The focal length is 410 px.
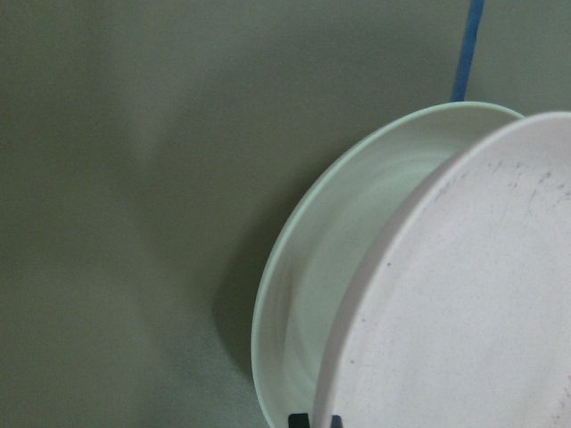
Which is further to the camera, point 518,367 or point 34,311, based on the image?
point 518,367

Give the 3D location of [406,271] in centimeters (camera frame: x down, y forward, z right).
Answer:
(2.2, 16.5, 4.8)

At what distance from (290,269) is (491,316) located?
0.320 feet

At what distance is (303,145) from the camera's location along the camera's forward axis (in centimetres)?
20.4

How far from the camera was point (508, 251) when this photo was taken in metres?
0.195

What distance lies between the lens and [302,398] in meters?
0.222

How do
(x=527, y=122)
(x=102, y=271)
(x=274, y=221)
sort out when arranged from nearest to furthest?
(x=527, y=122) < (x=102, y=271) < (x=274, y=221)

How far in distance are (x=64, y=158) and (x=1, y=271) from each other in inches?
2.08

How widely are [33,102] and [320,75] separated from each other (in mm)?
122

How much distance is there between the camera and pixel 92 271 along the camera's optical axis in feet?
0.593

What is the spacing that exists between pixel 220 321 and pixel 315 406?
3.54 inches

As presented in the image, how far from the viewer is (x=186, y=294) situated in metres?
0.201

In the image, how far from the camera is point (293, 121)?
0.653ft

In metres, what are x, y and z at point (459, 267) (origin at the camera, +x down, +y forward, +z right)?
(0.022, 0.180, 0.076)

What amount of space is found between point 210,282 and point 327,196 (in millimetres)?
71

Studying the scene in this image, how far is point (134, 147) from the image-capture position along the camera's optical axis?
0.174 meters

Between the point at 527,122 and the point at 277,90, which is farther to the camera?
the point at 277,90

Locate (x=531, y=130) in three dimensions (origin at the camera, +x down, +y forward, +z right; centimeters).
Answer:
(-3.5, 16.7, 9.9)

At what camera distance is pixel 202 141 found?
18.5 centimetres

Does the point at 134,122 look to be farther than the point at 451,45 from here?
No

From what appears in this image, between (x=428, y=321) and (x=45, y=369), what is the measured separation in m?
0.170

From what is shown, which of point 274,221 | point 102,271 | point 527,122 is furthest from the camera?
point 274,221

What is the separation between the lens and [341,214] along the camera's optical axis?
0.677ft
